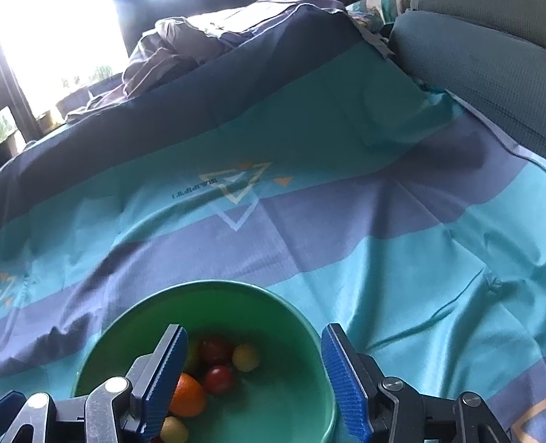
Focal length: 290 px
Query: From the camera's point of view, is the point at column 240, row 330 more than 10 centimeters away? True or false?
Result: True
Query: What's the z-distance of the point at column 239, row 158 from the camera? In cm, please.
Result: 55.5 centimeters or so.
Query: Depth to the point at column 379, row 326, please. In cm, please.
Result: Looks like 25.5 centimeters.
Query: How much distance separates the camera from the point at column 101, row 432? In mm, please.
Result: Maybe 46 millimeters.
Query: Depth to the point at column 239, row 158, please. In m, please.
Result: Maybe 0.554 meters.
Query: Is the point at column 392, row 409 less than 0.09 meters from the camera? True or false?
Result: True
